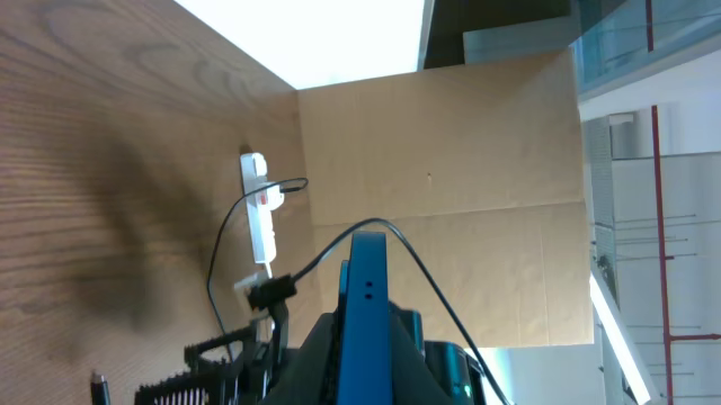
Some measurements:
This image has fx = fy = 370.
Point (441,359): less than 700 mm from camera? Yes.
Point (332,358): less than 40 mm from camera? No.
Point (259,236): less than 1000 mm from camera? Yes.
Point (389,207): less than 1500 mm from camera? Yes.
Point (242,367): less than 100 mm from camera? No.
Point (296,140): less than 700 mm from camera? No.
